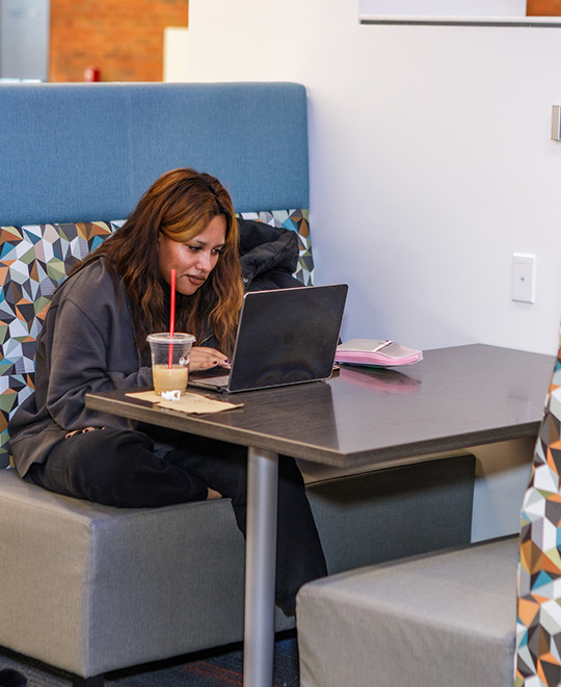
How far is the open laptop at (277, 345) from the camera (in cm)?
446.3
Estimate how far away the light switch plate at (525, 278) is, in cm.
515.7
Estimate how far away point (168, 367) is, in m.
4.369
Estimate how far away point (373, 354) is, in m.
4.789
